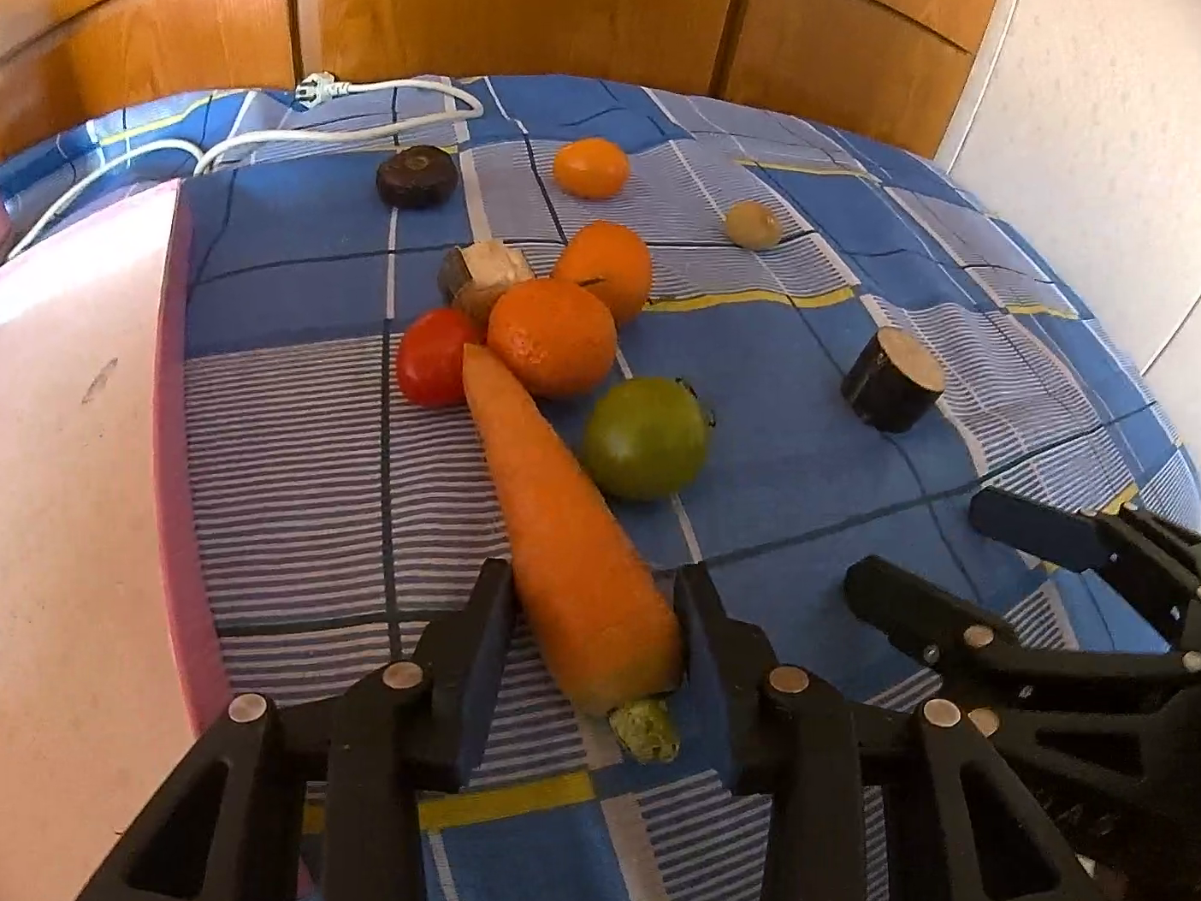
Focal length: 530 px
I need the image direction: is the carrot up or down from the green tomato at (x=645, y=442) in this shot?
down

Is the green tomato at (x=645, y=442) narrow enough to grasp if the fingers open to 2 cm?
No

